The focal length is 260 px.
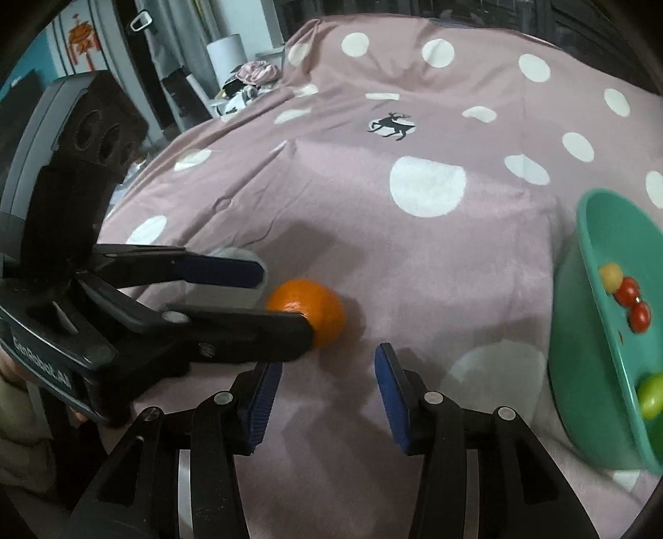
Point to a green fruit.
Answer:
[651, 393]

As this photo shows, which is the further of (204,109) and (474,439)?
(204,109)

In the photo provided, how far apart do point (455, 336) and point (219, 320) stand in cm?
13.0

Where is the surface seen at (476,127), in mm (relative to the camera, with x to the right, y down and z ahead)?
(234, -249, 300)

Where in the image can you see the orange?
(308, 309)

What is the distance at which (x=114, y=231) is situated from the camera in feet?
0.958

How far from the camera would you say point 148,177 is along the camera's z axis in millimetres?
346

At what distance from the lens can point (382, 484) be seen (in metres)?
0.097

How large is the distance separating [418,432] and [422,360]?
78 mm

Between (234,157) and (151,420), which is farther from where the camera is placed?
(234,157)

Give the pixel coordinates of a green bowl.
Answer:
(597,331)

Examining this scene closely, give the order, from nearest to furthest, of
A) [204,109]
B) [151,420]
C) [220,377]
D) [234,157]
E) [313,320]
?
[151,420] < [313,320] < [220,377] < [234,157] < [204,109]

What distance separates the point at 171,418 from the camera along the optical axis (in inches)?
2.62

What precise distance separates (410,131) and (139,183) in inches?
18.61

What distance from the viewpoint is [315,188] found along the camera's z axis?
0.240 m

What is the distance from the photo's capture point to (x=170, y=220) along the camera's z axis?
0.266 metres

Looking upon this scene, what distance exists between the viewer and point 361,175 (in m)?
0.228

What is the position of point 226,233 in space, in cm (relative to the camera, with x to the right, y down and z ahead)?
(-9.2, -4.5, 21.3)

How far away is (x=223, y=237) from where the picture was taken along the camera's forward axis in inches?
8.29

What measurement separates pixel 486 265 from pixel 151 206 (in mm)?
417
